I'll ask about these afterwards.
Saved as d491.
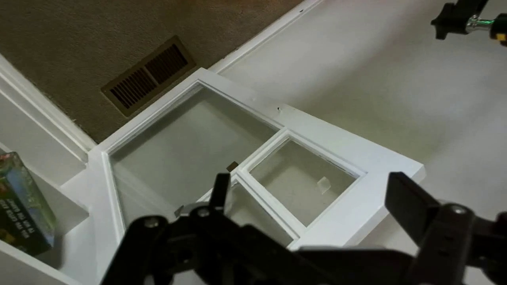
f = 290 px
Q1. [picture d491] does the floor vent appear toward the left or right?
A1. Left

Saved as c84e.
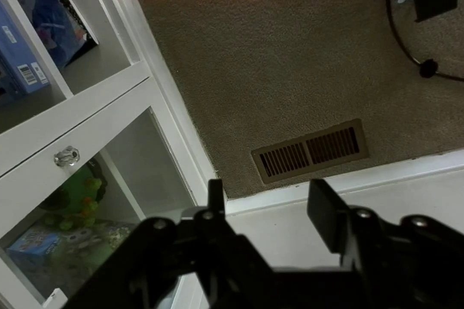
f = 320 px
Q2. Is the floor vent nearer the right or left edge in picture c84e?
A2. Right

